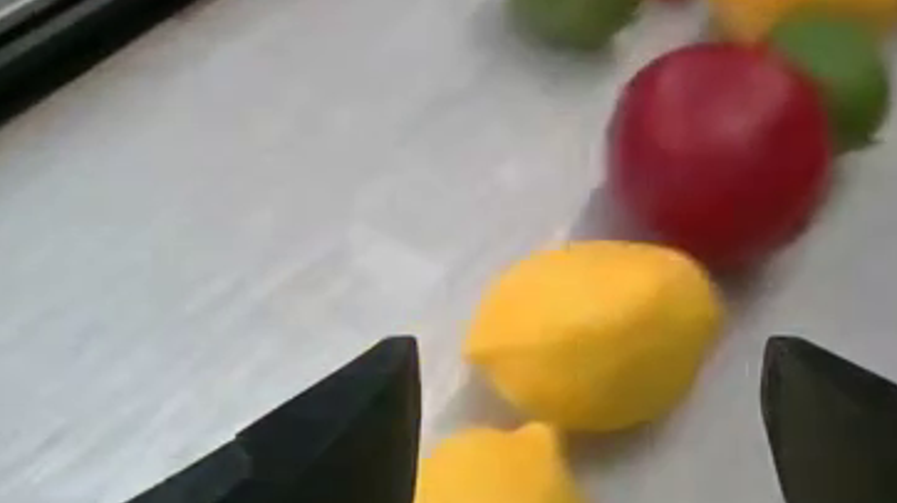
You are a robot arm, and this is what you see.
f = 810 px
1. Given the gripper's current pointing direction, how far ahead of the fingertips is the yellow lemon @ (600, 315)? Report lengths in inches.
3.2
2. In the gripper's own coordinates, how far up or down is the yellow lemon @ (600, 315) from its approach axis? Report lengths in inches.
1.1 down
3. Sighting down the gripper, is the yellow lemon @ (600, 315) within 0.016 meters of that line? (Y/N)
N
